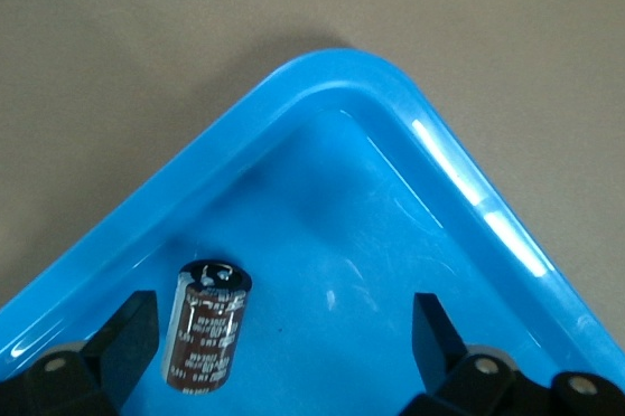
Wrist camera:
The true width of the dark brown capacitor is 1 inch.
A string stretched from the blue tray seen at (320, 75) to the dark brown capacitor seen at (206, 327) would measure 4 inches.
The span of the dark brown capacitor along its longest direction is 2 inches.
